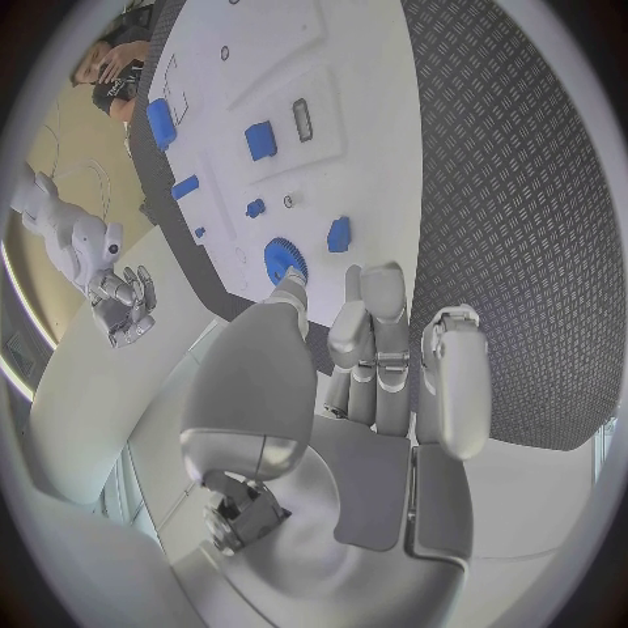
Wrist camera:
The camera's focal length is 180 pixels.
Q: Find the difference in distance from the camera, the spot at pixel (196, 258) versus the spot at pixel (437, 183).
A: I'd say 12.0 inches.
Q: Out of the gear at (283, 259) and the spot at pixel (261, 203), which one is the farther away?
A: The gear at (283, 259) lies farther out.
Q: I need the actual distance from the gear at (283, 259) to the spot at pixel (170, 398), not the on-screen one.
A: About 61.9 inches apart.
